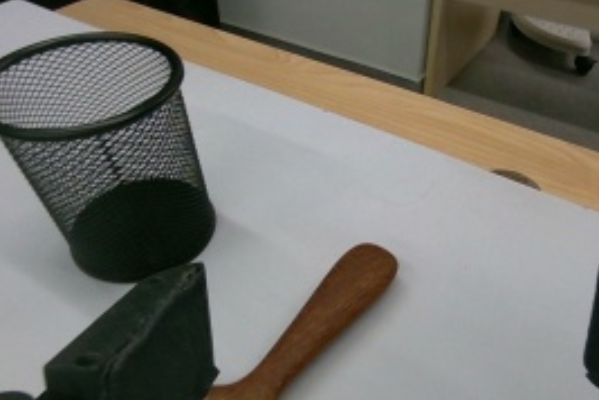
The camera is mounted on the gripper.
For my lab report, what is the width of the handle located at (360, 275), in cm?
I'd estimate 2.0 centimetres.
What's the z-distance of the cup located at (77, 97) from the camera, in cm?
25.7 centimetres from the camera.
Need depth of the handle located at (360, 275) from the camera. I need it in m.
Approximately 0.247 metres.
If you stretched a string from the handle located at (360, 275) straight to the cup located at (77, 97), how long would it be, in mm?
They're about 177 millimetres apart.
